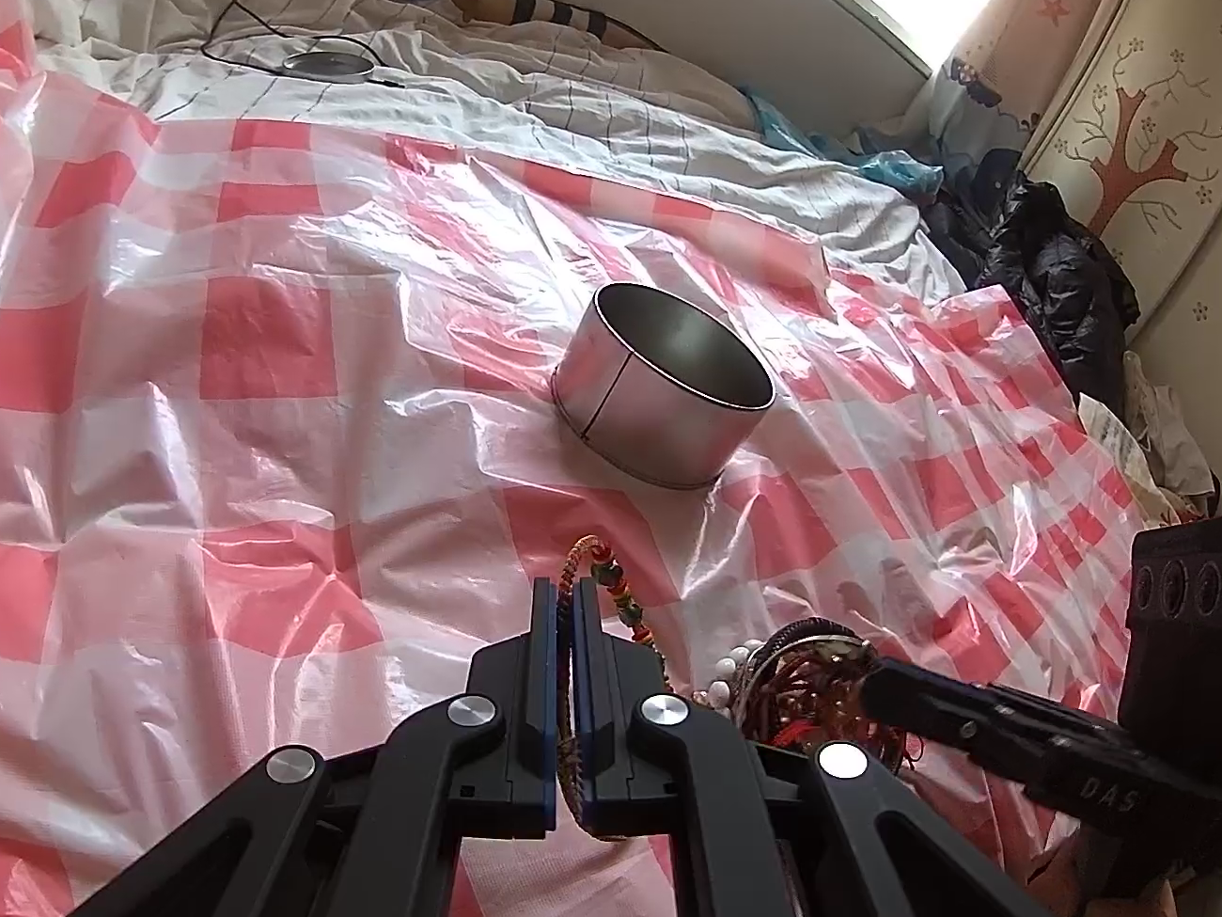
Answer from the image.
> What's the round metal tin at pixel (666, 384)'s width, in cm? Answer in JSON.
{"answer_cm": 9.0}
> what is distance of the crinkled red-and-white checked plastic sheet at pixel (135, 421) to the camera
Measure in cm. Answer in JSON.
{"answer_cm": 16.8}
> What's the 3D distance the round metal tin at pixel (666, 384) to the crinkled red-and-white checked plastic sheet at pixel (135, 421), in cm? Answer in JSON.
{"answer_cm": 20.4}
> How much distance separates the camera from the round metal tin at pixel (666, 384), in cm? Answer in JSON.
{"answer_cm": 22.9}
